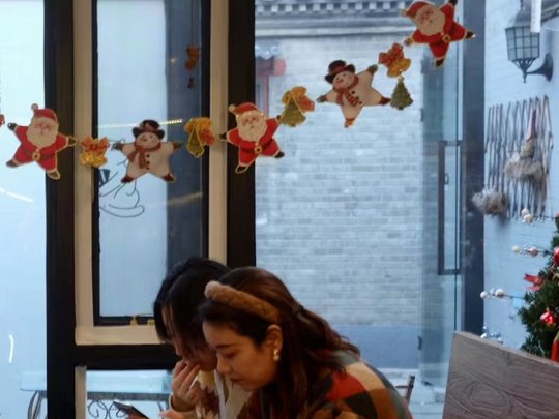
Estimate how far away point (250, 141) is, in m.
5.105
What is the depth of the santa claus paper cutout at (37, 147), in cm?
507.4
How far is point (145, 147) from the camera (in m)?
5.082
